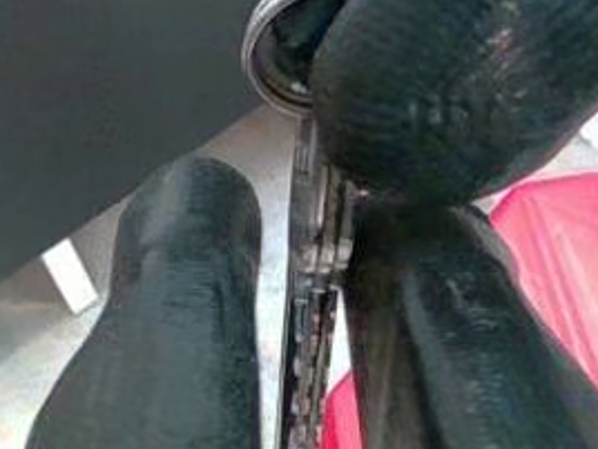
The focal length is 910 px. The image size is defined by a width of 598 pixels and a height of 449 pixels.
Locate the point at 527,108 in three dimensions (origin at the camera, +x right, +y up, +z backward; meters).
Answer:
(0.016, 0.008, -0.062)

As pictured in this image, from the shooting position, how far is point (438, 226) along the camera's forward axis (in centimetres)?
8.1

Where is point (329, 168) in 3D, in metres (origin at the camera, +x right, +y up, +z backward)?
(0.003, 0.005, -0.081)

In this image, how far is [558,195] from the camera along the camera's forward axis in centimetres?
55.1

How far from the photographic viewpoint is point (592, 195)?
21.56 inches

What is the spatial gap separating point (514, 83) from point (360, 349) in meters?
0.03

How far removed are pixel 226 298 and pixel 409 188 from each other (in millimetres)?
17

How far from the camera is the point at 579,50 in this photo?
61 mm

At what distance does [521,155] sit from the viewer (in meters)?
0.07

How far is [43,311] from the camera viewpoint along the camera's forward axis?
1084 mm

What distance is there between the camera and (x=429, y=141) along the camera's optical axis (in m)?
0.06

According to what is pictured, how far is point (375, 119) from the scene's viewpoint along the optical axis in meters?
0.06

